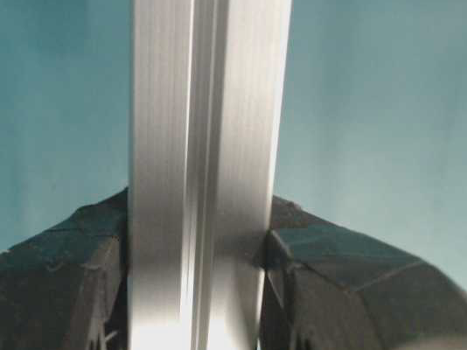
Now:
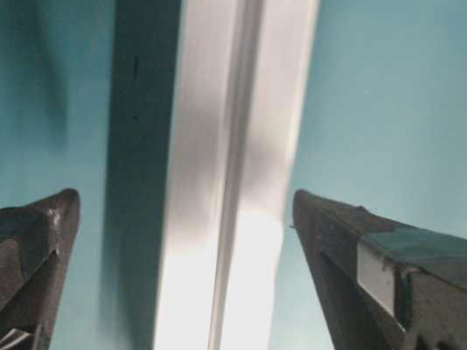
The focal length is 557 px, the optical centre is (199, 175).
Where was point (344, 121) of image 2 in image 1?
[290, 21]
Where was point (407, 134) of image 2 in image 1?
[326, 28]
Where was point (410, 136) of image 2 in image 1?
[328, 29]
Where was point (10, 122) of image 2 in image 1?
[107, 25]
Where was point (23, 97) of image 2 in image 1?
[114, 12]
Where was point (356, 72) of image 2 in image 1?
out of view
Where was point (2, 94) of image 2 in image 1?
[103, 10]
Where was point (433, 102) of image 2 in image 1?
[340, 9]
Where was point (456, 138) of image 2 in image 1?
[354, 30]
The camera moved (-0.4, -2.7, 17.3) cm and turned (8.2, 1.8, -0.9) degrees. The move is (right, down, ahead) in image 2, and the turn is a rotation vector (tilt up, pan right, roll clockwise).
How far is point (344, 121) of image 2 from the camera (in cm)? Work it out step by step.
Match in image 1: (290, 21)
Lens distortion: small
With the camera's turn undone = (290, 21) rotated by (-8.2, -1.8, 0.9) degrees = (272, 106)
Shift in x = 272 - 344 = -72 px
Pixels from centre = 272 - 199 = 73 px
Depth = (focal length * move right - pixels from centre * move ahead) / shift = (557 * (-0.4) - 73 * 17.3) / (-72) = (-222.8 - 1262.9) / (-72) = -1485.7 / (-72) = 20.6 cm
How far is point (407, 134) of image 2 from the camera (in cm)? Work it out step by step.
Match in image 1: (326, 28)
Lens distortion: small
With the camera's turn undone = (326, 28) rotated by (-8.2, -1.8, 0.9) degrees = (306, 113)
Shift in x = 306 - 407 = -101 px
Pixels from centre = 306 - 199 = 107 px
Depth = (focal length * move right - pixels from centre * move ahead) / shift = (557 * (-0.4) - 107 * 17.3) / (-101) = (-222.8 - 1851.1) / (-101) = -2073.9 / (-101) = 20.5 cm
